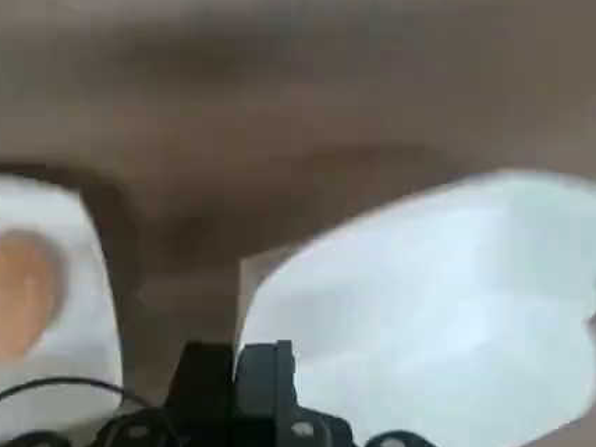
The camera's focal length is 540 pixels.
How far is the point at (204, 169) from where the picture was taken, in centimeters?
Roughly 25.6 cm
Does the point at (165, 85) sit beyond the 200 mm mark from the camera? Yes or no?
Yes
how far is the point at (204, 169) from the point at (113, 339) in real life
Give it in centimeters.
Roughly 9.1 cm
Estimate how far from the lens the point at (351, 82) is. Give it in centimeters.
Roughly 25.5 cm
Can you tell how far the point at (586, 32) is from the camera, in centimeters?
Roughly 27.0 cm
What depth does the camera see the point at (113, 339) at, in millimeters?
Roughly 252 mm
